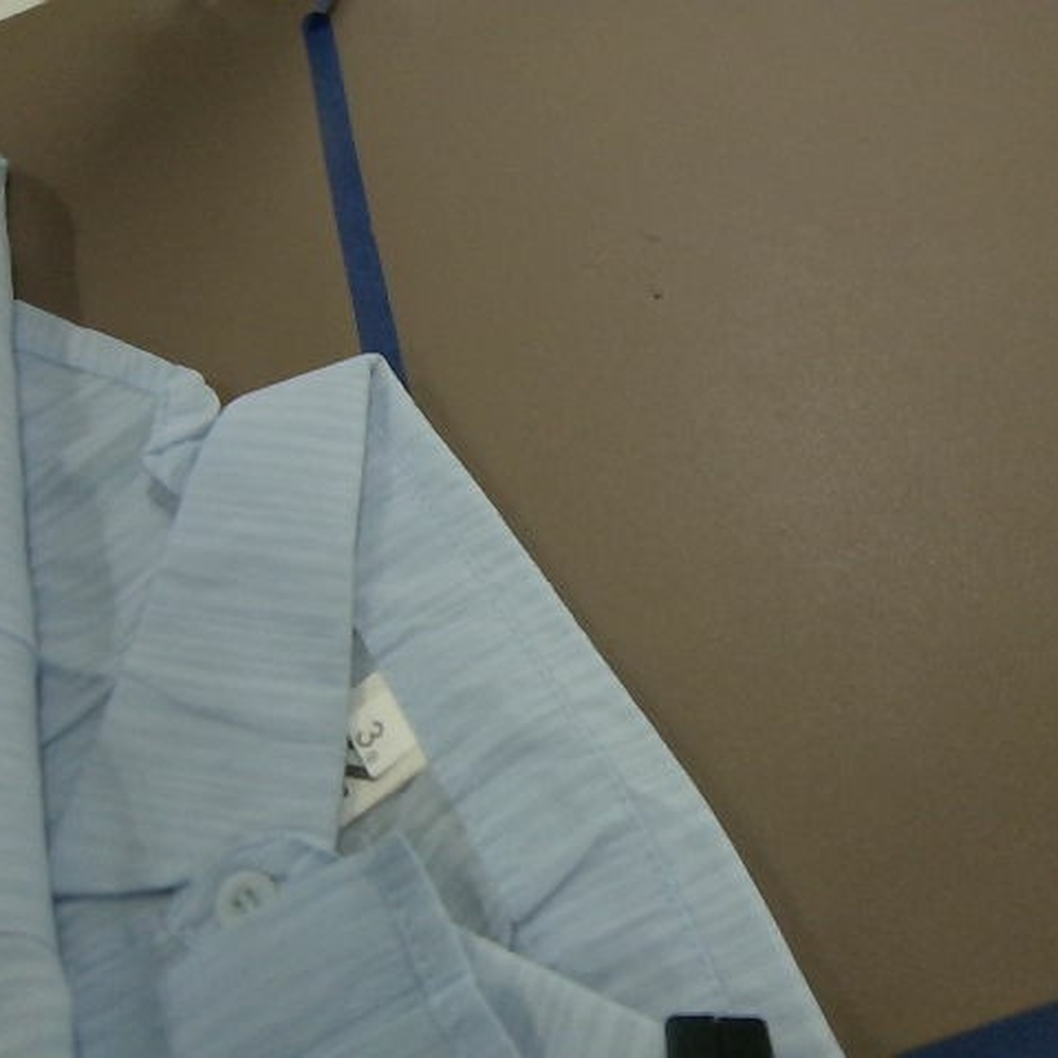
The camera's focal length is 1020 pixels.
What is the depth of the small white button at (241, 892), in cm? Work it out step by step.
Real size: about 1.1 cm
Opposite edges: (217, 907), (268, 877)
Apparent size = sqrt((268 - 217)^2 + (907 - 877)^2) = 59 px
Depth = focal length * real size / apparent size = 1020 * 1.1 / 59 = 19.0 cm
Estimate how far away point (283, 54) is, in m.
0.342
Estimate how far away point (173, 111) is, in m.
0.332
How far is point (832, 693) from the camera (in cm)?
20.9
